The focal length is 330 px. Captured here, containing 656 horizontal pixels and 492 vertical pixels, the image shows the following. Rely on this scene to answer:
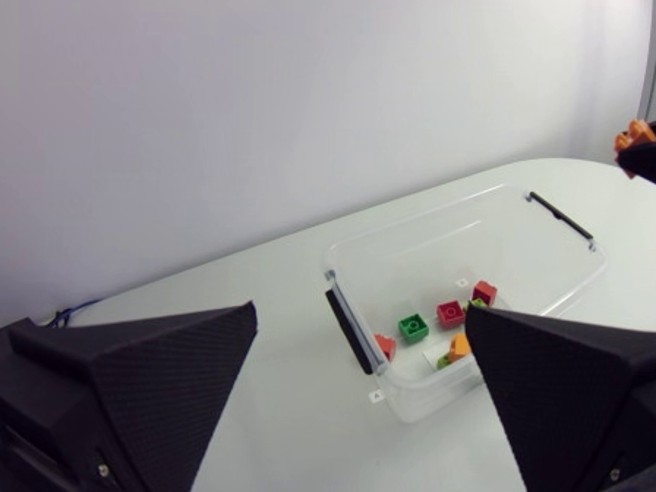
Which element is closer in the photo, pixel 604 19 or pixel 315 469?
pixel 315 469

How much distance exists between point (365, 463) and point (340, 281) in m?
0.222

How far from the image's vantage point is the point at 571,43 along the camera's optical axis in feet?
1.977

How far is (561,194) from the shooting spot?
0.634m

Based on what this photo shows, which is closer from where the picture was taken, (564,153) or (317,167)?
(317,167)

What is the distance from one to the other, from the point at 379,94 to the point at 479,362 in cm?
57.0

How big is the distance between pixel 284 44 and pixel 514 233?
0.451 metres

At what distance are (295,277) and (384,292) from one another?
8.38 inches

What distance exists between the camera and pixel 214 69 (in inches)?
17.41

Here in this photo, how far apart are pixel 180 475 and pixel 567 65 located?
3.500 feet

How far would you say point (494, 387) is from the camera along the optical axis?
0.264ft

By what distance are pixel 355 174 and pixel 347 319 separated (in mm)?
413

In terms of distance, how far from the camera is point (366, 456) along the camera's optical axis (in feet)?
1.098

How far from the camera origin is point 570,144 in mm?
835

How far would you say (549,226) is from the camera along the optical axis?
0.341 metres

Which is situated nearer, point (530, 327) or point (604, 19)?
point (530, 327)

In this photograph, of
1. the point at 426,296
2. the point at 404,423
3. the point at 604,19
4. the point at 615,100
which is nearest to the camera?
the point at 404,423

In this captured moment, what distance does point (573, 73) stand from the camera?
0.668 m

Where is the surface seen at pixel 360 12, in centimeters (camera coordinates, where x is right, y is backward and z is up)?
(4.6, -45.3, 38.9)

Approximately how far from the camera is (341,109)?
557 mm

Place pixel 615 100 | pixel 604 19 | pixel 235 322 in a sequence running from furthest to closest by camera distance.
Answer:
pixel 615 100 → pixel 604 19 → pixel 235 322

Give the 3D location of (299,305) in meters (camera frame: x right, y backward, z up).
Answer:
(-0.047, -0.529, -0.096)

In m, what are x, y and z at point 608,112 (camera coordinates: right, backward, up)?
(1.016, -0.815, 0.482)
